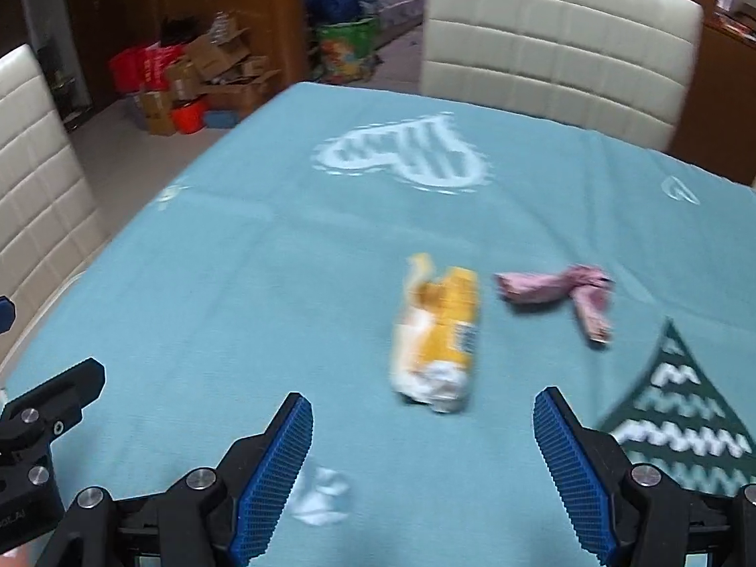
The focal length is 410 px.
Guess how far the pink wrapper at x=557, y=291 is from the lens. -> 10.0 inches
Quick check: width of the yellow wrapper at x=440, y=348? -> 1.8 inches
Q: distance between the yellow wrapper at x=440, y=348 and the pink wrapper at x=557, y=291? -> 3.6 inches
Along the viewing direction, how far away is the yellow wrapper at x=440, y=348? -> 8.5 inches
